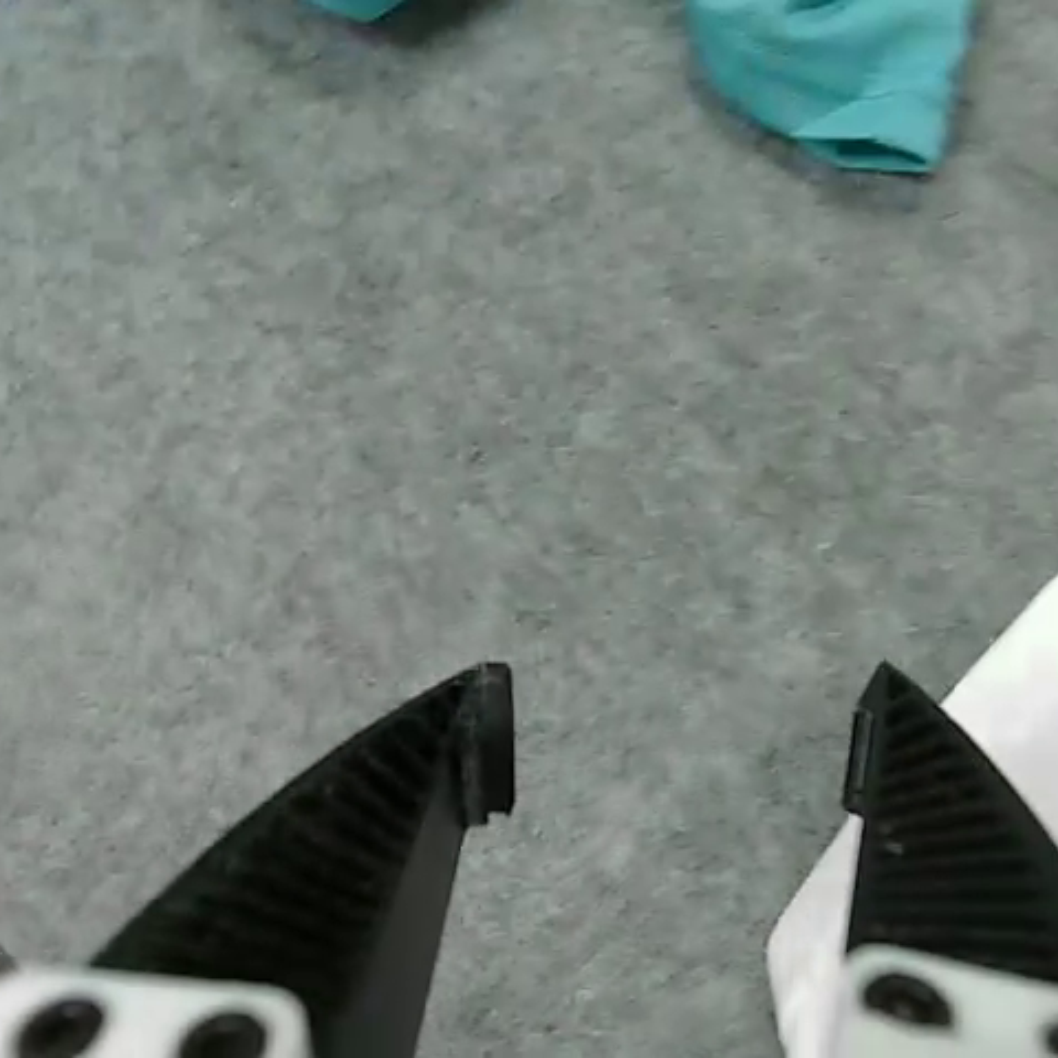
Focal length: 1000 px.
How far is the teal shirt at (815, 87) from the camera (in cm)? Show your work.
Real size ≈ 5.3 cm
Endpoints: (710, 87), (955, 87)
Size in pixels = 955 - 710 = 245 px
Distance from the camera = focal length × real size / size in pixels = 1000 × 5.3 / 245 = 21.6 cm
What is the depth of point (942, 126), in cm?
22.2
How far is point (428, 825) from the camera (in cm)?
10.4
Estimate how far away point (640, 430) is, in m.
0.23
